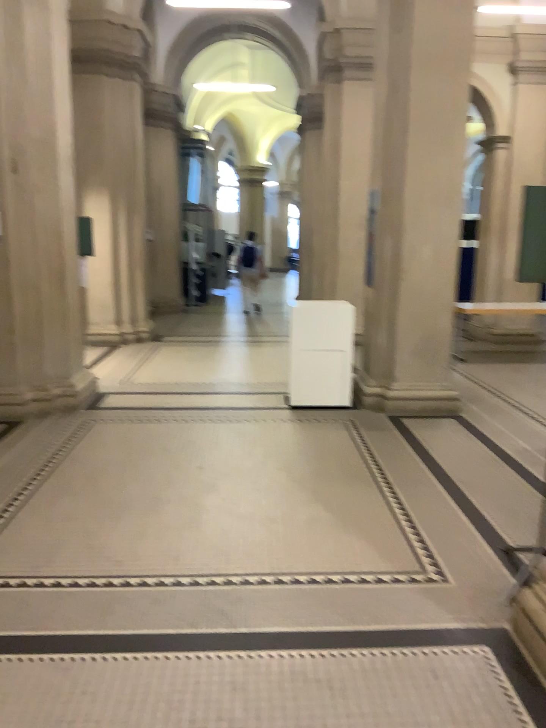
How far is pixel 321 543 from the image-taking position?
3.17 meters

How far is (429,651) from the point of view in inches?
92.4

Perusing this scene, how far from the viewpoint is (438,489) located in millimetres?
3877

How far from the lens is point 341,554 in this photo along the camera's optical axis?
3.06 metres

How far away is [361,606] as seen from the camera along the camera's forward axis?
2641 millimetres

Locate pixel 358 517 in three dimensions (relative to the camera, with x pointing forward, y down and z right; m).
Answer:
(3.47, 0.93, 0.50)

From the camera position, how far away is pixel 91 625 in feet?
8.12

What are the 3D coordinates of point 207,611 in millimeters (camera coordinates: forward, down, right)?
(2584, 1090, -274)

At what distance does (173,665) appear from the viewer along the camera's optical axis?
7.42ft

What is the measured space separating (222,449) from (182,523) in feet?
4.04

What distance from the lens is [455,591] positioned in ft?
9.02

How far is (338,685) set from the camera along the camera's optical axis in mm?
2168

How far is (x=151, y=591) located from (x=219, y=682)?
65 centimetres

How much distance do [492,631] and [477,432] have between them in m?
2.67

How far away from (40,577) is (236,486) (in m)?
1.39

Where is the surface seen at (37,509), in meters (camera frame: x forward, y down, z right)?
(3.54, 0.89, -1.37)
